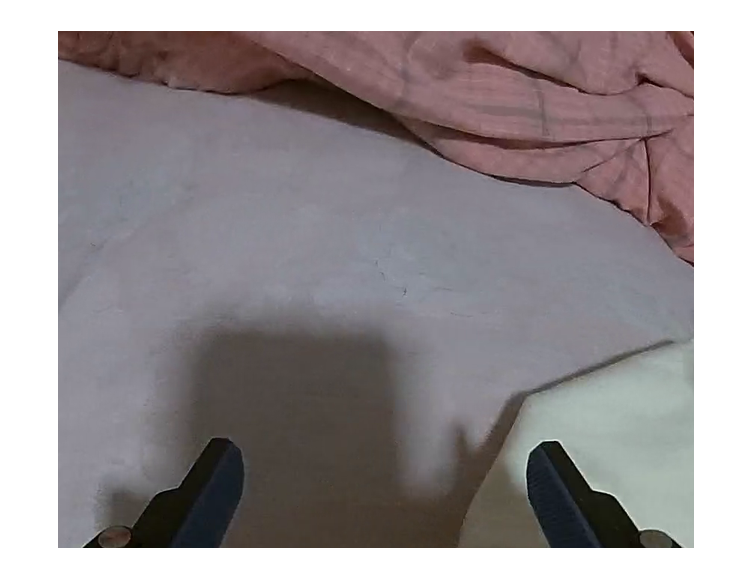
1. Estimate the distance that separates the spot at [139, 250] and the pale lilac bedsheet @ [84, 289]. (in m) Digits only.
0.032
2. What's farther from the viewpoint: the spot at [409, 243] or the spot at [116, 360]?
spot at [409, 243]
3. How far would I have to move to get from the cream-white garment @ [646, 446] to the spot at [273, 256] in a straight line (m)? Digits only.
0.202
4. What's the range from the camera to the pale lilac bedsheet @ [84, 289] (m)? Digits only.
0.169
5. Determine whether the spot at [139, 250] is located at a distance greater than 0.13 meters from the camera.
yes
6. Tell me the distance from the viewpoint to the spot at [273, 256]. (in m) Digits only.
0.211
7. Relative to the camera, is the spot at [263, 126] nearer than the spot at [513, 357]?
no
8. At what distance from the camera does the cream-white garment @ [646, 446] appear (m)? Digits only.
0.186
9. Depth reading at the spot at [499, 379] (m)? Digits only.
0.203
